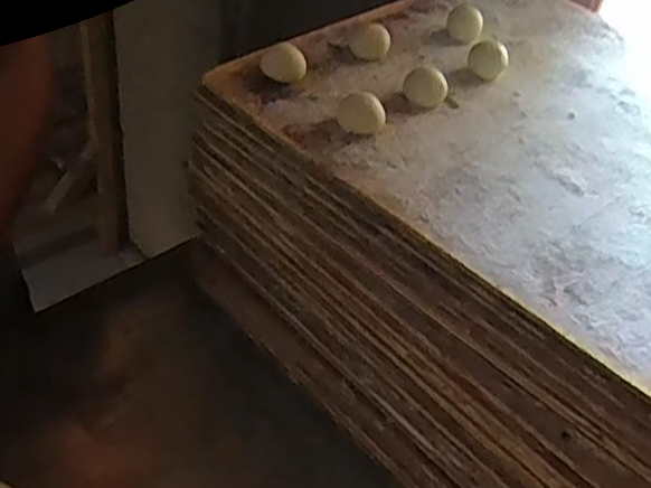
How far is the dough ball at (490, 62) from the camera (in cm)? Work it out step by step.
Endpoints: (489, 38), (489, 81)
True size ≈ 3.7 cm
Size in pixels = 81 − 38 = 43 px
Focal length ≈ 670 px
Distance from the camera = focal length × true size / size in pixels = 670 × 3.7 / 43 = 57.7 cm
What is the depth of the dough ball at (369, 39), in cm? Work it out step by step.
Endpoints: (348, 42), (390, 42)
True size ≈ 3.5 cm
Size in pixels = 390 − 348 = 42 px
Distance from the camera = focal length × true size / size in pixels = 670 × 3.5 / 42 = 55.8 cm
